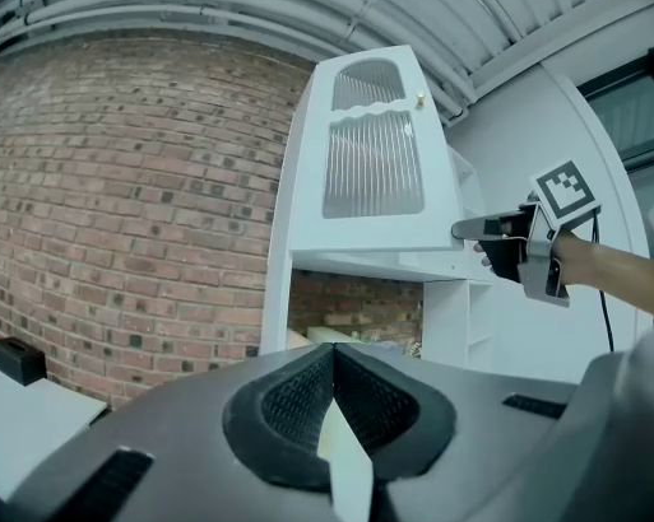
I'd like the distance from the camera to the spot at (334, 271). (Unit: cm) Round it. 67 cm
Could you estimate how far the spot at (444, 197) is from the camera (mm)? 265 mm
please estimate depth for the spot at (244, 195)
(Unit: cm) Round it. 63 cm
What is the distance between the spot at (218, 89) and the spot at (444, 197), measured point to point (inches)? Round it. 39 in
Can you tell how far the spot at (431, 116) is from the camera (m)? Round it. 0.28 m
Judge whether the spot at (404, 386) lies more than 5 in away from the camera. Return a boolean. False
